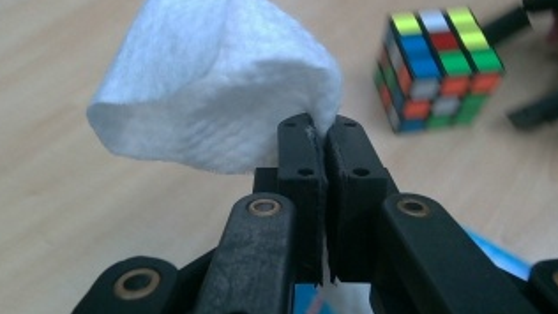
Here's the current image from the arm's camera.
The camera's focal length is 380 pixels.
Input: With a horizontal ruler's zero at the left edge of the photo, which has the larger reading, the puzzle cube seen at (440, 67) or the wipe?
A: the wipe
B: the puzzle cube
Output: B
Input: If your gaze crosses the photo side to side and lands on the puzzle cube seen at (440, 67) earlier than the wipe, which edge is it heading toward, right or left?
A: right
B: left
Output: B
